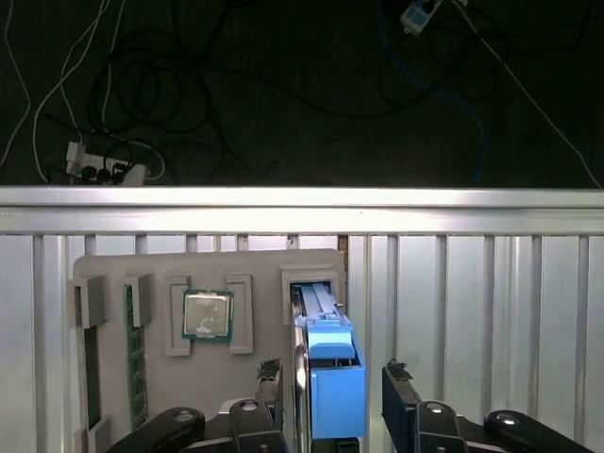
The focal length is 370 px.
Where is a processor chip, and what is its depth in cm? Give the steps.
Location: (208, 315)
Endpoints: (183, 314), (232, 315)
Apparent size = sqrt((232 - 183)**2 + (315 - 314)**2) = 49 px
Physical size ~ 3.5 cm
Depth = focal length * physical size / apparent size = 370 * 3.5 / 49 = 26.4 cm
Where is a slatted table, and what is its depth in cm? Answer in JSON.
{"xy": [472, 311], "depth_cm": 29.9}
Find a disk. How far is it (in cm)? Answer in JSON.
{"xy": [327, 363], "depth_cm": 14.4}
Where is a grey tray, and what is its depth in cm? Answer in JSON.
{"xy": [256, 268], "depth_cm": 28.4}
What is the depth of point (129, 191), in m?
0.287
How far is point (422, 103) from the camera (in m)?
1.100
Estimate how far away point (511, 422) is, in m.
0.099
